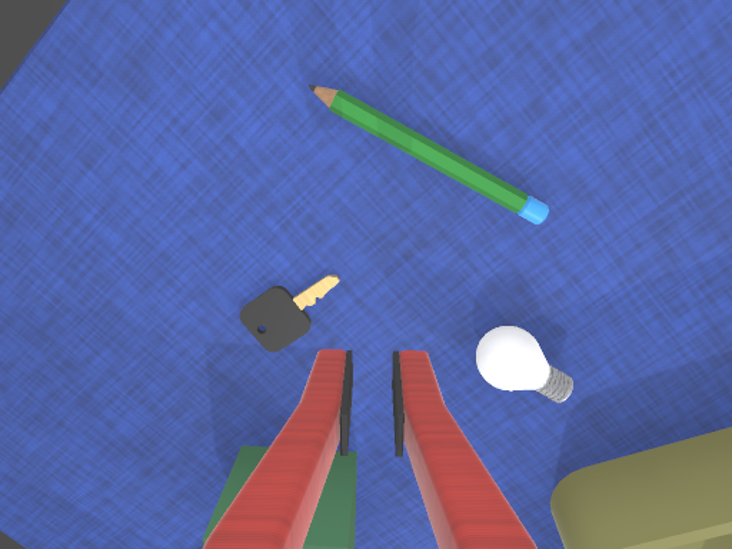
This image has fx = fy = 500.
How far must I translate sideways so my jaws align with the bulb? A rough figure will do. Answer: Roughly 54 millimeters right for the bulb.
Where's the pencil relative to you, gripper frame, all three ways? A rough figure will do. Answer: The pencil is 20 millimeters right, 55 millimeters up and 52 millimeters forward.
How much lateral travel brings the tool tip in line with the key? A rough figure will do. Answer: Around 37 millimeters left.
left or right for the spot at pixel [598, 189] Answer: Confirmed: right.
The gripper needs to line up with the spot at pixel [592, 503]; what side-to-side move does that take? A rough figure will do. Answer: Maybe 93 millimeters right.
